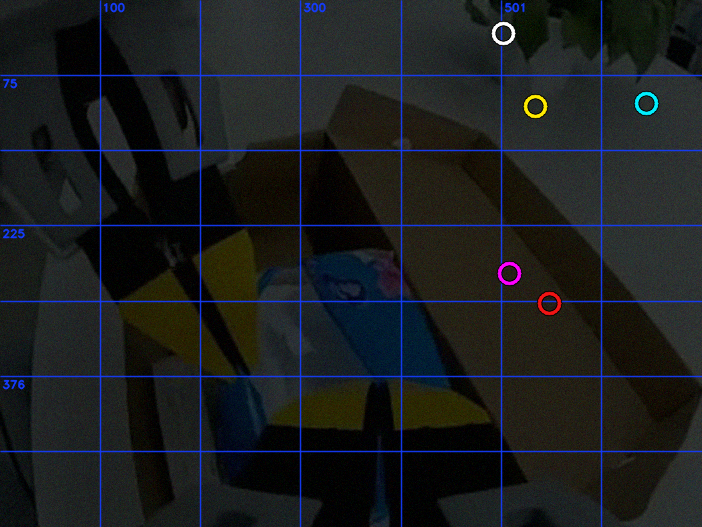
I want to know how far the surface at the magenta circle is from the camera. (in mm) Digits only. 276
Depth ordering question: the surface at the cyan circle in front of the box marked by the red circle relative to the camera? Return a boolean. False
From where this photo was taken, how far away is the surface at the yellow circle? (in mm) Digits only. 516
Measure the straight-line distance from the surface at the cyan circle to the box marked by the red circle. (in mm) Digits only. 520
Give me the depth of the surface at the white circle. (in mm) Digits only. 492
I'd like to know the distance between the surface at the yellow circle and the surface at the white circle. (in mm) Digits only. 112
